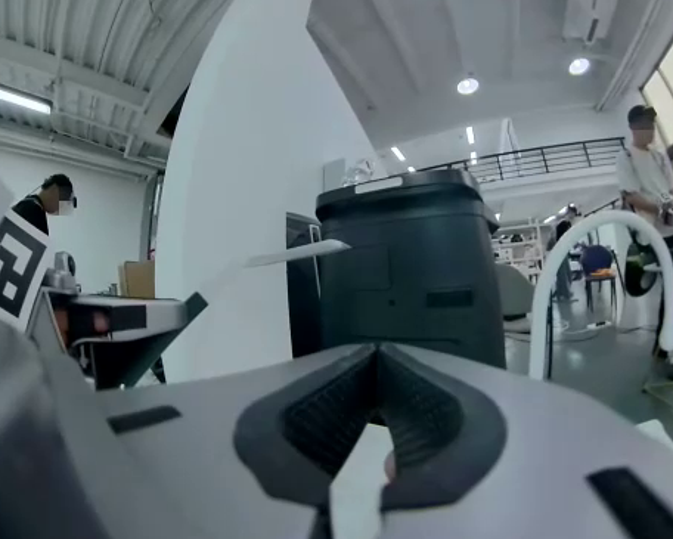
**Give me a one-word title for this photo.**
Workshop

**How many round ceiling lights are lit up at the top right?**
There are two round ceiling lights.

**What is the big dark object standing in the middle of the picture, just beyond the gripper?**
A dark plastic bin

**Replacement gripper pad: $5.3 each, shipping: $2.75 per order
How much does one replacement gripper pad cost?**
One replacement gripper pad costs $5.3.

**What depth does the camera see the point at 409,265 at? Use m. A rough figure will do.**
0.54 m

**Of point 282,161 and the point at 552,263, which is a longer way from the camera?**
Point 282,161

